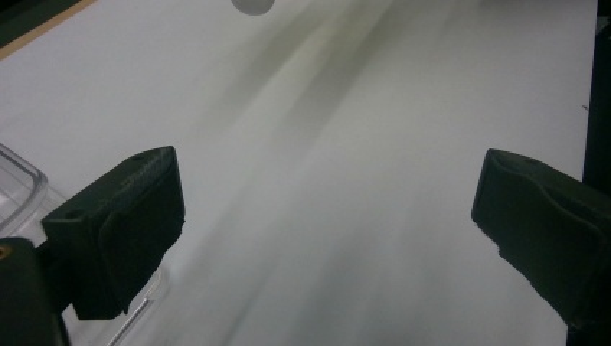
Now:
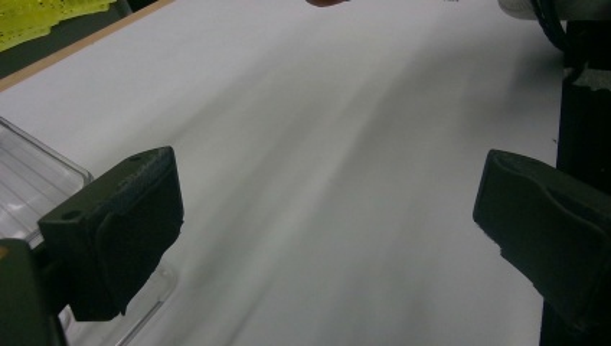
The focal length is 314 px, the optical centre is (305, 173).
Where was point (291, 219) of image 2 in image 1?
[288, 207]
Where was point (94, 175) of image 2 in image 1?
[81, 162]
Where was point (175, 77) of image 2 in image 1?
[163, 51]
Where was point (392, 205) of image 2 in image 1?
[398, 189]
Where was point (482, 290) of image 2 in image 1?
[498, 285]
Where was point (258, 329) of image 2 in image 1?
[253, 329]
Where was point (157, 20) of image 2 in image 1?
out of view
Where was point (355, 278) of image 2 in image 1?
[357, 273]
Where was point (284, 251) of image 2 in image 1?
[280, 243]
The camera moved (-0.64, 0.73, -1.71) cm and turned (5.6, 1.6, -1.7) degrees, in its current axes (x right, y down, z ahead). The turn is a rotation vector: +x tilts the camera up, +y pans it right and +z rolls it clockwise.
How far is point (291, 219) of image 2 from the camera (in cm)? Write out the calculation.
Match in image 1: (288, 207)
Lens distortion: small
Without the rotation = (288, 207) rotated by (-5.6, -1.6, 1.7) degrees = (277, 238)
Parallax in y = 238 - 219 = 19 px
Pixels from centre = 238 - 173 = 65 px
Depth = (focal length * move down - pixels from centre * move ahead) / parallax = (314 * 0.73 - 65 * (-1.71)) / 19 = (229.22 - (-111.15)) / 19 = 340.37 / 19 = 17.9 cm
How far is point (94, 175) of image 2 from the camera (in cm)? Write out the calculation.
Match in image 1: (81, 162)
Lens distortion: small
Without the rotation = (81, 162) rotated by (-5.6, -1.6, 1.7) degrees = (67, 186)
Parallax in x = 67 - 94 = -27 px
Pixels from centre = 67 - 305 = -238 px
Depth = (focal length * move right - pixels from centre * move ahead) / parallax = (314 * (-0.64) - (-238) * (-1.71)) / (-27) = (-200.96 - 406.98) / (-27) = -607.94 / (-27) = 22.5 cm
